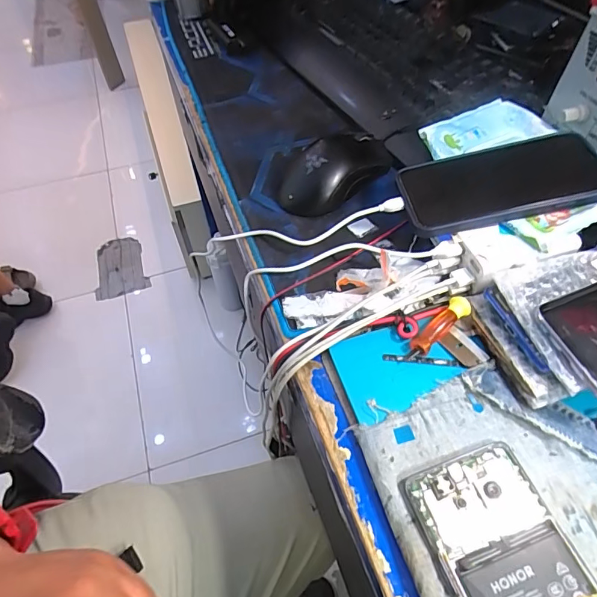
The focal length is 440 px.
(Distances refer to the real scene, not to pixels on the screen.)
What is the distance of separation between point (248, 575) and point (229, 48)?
0.677 meters

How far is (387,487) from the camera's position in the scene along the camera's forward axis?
0.271 m

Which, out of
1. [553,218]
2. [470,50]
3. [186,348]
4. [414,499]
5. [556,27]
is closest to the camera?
[414,499]

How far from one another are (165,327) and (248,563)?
111.2cm

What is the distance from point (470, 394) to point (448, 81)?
0.383m

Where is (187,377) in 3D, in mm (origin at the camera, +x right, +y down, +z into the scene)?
(-380, 269, 1514)

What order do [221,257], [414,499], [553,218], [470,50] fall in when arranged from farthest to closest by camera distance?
1. [221,257]
2. [470,50]
3. [553,218]
4. [414,499]

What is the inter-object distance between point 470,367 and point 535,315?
0.055 m

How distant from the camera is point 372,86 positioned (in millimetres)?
531

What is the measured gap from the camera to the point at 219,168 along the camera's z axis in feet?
1.616

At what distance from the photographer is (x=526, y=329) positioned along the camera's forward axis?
300 mm

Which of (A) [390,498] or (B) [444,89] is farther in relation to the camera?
(B) [444,89]

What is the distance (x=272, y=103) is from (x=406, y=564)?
49.7cm

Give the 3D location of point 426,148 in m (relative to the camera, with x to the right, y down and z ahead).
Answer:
(0.130, -0.153, 0.450)

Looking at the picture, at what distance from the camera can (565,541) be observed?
0.817ft

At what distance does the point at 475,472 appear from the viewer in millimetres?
273

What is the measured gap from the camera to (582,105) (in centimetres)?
38.5

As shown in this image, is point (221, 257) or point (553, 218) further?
point (221, 257)

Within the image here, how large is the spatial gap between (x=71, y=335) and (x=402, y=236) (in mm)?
1290

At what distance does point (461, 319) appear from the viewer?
340mm

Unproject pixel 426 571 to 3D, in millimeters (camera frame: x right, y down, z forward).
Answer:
(71, 150, 244)

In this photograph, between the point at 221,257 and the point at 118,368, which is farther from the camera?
the point at 118,368

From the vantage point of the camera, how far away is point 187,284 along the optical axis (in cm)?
143.3
